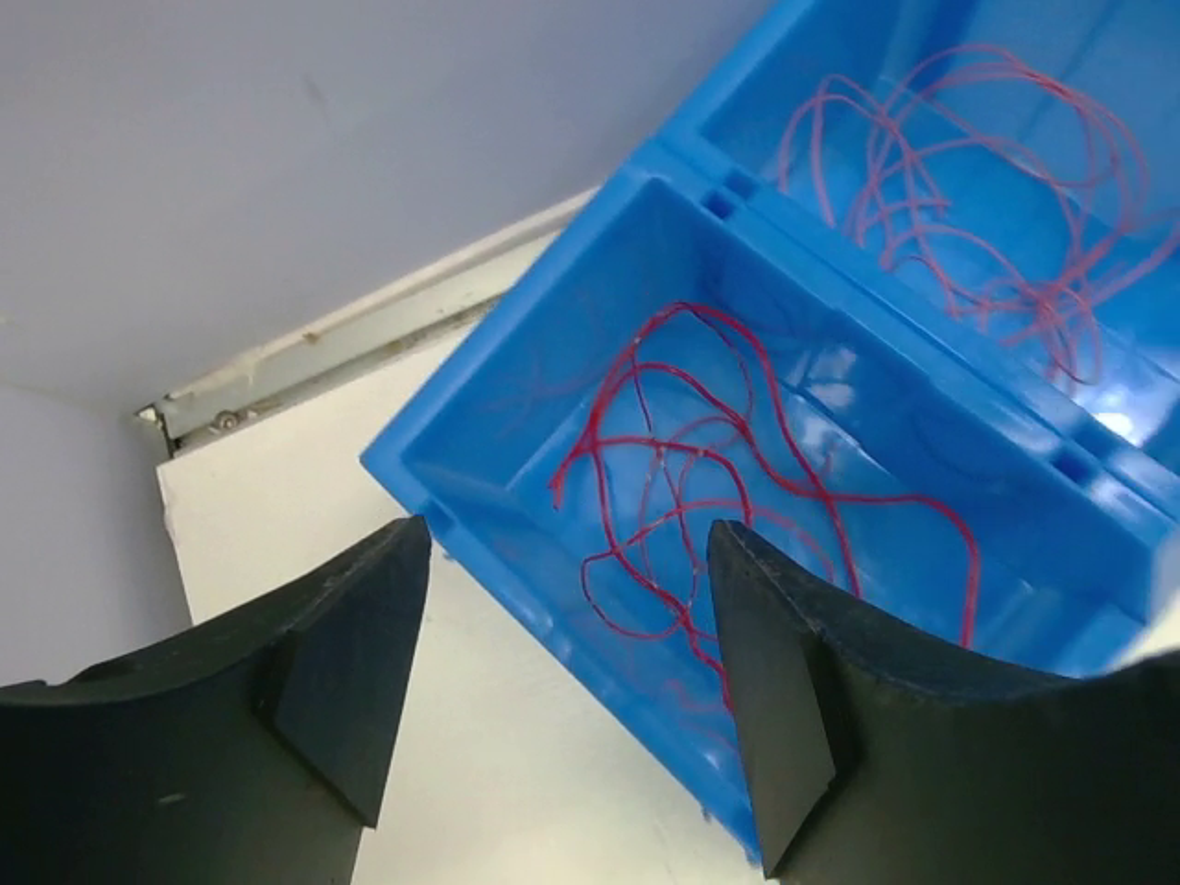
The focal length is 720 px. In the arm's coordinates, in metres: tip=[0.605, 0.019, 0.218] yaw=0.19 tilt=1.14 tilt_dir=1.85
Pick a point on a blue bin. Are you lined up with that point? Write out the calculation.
Blue bin: at (563, 625)
Where the gripper would land if it went straight down: (661, 586)
Error right in the image: about -0.022 m
Error up in the image: about -0.018 m
Image right, in the arm's axes = (cos(yaw), sin(yaw)) = (cos(0.19), sin(0.19)) = (0.982, 0.189)
Image up, in the arm's axes = (-sin(yaw), cos(yaw)) = (-0.189, 0.982)
Move = error right * image right + error up * image up = -0.022 * (0.982, 0.189) + (-0.018) * (-0.189, 0.982) = (-0.018, -0.022) m
Target = tip + move = (0.605, 0.019) + (-0.018, -0.022) = (0.587, -0.003) m
Distance to move = sqrt((-0.018)^2 + (-0.022)^2) = 0.028 m
Lined up (within 0.02 m)? 0.028 >= 0.02, so no
